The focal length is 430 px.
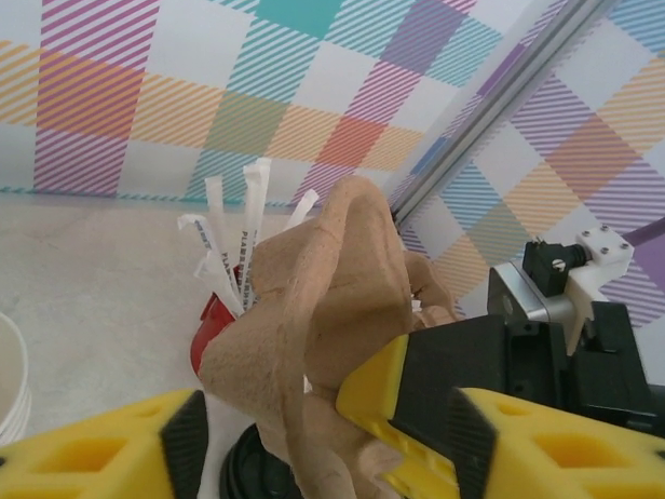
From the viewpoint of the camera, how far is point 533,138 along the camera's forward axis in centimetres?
65.8

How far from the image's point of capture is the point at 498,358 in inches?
5.80

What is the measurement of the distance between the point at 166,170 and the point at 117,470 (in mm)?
527

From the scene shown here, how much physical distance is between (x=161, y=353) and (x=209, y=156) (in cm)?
25.8

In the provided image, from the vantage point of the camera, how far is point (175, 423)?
0.074m

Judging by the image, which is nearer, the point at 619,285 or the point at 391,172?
the point at 619,285

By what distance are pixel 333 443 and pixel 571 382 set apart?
0.284 ft

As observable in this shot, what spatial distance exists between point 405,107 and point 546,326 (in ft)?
1.730

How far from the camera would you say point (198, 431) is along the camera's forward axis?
8.6 cm

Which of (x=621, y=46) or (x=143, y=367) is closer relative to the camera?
(x=143, y=367)

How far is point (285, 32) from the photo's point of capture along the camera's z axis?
1.483 ft

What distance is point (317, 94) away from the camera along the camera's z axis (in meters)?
0.539

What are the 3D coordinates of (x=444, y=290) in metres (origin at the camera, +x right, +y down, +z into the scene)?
(0.154, 0.056, 0.588)

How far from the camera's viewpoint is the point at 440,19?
52.2 cm

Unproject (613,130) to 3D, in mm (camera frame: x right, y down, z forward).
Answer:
(381, -161, 576)

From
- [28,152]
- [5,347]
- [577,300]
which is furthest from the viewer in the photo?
[28,152]

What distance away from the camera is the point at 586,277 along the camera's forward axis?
18.7 centimetres
